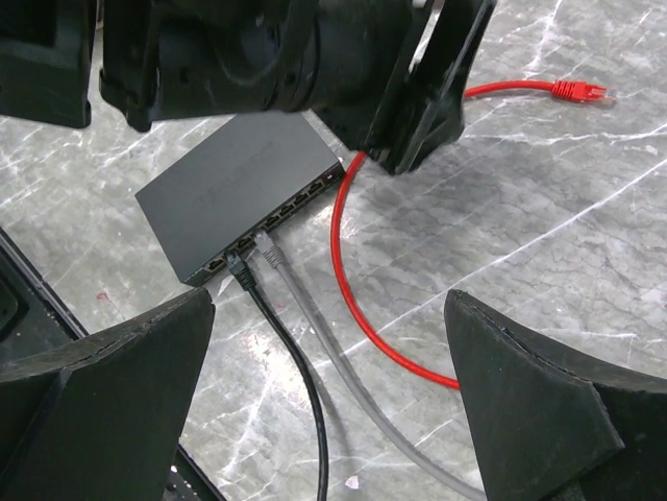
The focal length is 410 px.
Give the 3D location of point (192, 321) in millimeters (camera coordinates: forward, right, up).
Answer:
(130, -47, -23)

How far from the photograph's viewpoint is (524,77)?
330 mm

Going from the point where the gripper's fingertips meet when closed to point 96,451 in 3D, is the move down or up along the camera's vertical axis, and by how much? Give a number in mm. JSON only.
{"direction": "down", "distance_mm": 22}

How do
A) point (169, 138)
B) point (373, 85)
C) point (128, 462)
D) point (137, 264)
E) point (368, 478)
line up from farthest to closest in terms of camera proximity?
1. point (169, 138)
2. point (137, 264)
3. point (368, 478)
4. point (373, 85)
5. point (128, 462)

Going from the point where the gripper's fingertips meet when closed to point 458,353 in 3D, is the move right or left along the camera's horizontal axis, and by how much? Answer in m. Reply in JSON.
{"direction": "right", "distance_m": 0.044}

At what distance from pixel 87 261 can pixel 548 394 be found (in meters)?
0.42

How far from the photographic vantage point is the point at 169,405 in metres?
0.11

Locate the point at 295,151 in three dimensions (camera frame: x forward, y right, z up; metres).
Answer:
(0.332, -0.037, 0.078)

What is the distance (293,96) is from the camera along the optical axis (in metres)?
0.18

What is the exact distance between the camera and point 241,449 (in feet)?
0.99

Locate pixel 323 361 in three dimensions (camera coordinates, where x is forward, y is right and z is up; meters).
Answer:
(0.305, -0.013, -0.084)

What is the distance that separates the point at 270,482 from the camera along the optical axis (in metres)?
0.29

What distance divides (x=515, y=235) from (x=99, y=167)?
39.5 centimetres

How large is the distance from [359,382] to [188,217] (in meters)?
0.19

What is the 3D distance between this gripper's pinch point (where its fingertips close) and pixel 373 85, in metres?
0.11

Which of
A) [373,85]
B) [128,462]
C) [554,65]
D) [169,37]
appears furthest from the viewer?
[554,65]

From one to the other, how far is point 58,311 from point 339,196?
0.924 ft

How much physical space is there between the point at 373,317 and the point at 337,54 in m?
0.19

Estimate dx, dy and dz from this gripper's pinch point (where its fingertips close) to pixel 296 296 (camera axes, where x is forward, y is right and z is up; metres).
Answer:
(0.163, -0.029, -0.018)

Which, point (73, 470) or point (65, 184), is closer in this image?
point (73, 470)

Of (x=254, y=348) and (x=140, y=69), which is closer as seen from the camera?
(x=140, y=69)

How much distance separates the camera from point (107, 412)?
85 mm

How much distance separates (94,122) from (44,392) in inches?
17.73

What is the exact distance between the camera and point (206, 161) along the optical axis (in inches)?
13.77

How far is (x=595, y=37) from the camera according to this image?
0.33 m

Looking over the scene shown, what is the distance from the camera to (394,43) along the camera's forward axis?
0.608ft
